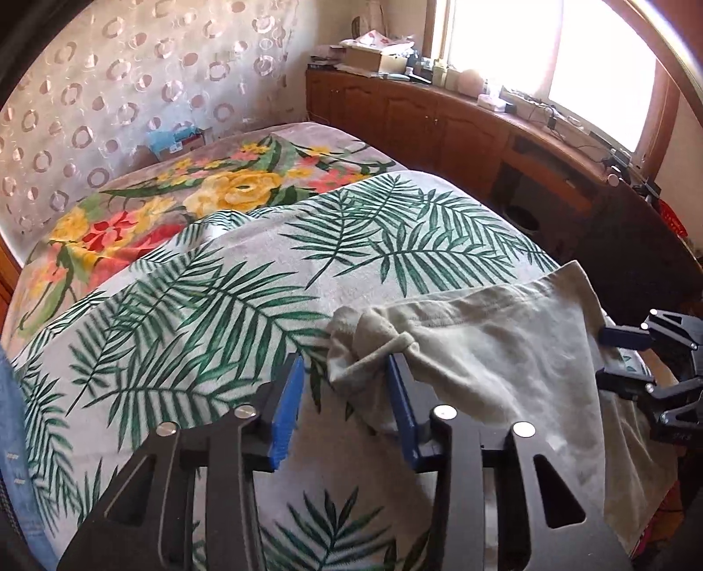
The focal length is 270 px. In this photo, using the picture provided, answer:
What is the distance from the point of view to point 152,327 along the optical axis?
0.489 ft

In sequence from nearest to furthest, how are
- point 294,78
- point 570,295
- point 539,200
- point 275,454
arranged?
point 275,454
point 570,295
point 539,200
point 294,78

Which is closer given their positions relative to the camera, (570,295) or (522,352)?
(522,352)

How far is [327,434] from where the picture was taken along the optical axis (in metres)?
0.121

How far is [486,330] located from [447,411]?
9.4 centimetres

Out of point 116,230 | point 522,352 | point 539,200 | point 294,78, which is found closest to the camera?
point 522,352

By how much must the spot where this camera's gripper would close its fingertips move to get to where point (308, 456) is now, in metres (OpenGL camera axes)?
(-0.017, -0.042, 0.017)

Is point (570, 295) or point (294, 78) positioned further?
point (294, 78)

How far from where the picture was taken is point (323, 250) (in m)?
0.192

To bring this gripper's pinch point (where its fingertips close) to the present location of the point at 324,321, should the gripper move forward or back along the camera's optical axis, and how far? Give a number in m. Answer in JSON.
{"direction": "forward", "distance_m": 0.027}

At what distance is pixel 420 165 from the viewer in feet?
4.166

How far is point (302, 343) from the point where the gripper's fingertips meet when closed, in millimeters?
31

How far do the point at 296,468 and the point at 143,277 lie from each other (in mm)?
180

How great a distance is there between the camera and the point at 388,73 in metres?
1.141

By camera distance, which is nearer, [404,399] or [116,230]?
[404,399]

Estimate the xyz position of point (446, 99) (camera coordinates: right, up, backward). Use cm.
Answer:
(46.4, 90.3, -94.8)

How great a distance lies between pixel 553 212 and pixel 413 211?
4.262 ft

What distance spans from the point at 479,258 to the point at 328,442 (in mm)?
175

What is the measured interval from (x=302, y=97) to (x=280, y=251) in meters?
2.002

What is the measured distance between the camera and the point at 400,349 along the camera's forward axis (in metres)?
0.118

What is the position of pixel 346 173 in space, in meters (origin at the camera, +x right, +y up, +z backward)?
(0.005, 0.381, -0.787)

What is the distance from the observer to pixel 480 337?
0.146m

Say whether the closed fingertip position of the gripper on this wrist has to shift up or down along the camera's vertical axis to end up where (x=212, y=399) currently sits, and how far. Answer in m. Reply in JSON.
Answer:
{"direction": "down", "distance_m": 0.021}

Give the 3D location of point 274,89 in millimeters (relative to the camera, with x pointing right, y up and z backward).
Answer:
(-479, 1397, -1406)

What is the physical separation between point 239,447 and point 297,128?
1289 mm

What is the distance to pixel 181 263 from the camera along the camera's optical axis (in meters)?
0.183

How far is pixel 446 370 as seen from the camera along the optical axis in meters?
0.122
